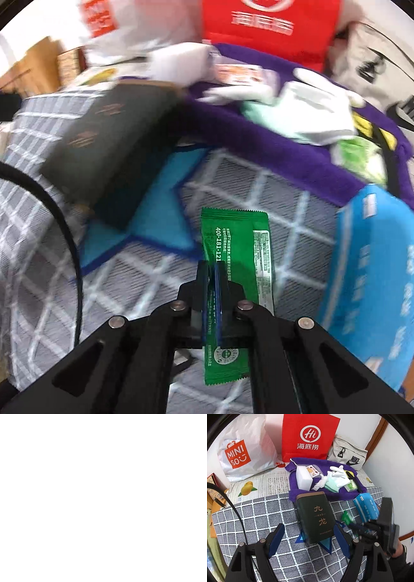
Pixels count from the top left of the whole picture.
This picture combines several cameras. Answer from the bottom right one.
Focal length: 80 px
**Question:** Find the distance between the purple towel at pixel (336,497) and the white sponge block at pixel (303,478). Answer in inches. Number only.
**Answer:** 5.1

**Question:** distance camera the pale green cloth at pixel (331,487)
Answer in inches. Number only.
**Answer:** 11.6

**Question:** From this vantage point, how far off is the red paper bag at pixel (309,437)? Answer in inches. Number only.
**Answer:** 9.5

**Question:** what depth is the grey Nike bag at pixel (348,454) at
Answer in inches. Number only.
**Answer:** 13.4

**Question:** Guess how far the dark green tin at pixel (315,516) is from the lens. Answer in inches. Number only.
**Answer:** 7.0

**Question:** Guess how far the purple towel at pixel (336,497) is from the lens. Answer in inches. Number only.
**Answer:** 10.2

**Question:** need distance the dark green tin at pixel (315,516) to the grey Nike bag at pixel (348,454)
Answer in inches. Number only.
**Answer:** 15.9

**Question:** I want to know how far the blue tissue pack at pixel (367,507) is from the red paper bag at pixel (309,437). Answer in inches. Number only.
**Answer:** 14.2

